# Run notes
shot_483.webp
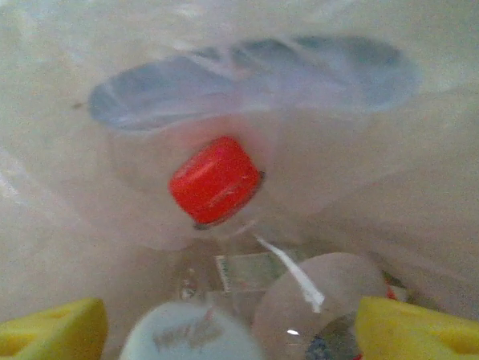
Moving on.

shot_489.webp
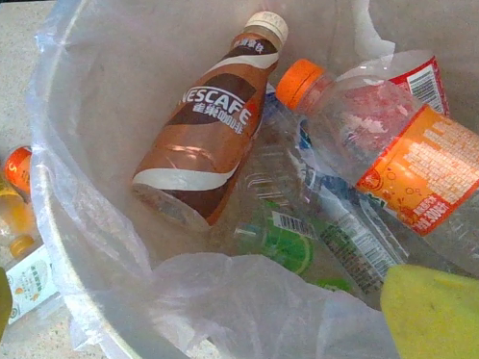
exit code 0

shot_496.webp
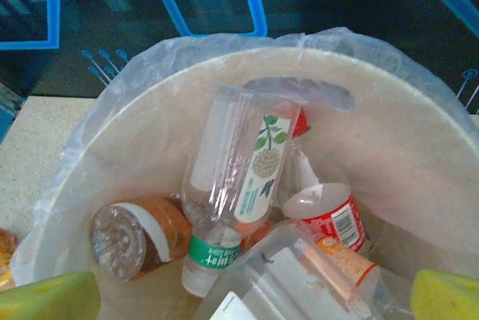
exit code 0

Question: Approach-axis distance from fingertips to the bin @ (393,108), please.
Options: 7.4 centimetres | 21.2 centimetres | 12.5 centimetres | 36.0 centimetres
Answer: 12.5 centimetres

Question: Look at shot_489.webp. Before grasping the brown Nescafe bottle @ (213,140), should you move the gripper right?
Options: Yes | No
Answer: Yes

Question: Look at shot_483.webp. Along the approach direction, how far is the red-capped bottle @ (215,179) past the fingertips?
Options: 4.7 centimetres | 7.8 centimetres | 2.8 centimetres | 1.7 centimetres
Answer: 2.8 centimetres

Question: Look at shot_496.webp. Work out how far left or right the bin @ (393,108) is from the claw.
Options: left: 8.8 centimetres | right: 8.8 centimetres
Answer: right: 8.8 centimetres

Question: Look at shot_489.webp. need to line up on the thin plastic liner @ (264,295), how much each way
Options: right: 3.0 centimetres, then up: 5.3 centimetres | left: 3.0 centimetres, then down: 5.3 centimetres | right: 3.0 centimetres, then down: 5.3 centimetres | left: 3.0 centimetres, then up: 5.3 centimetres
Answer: right: 3.0 centimetres, then down: 5.3 centimetres

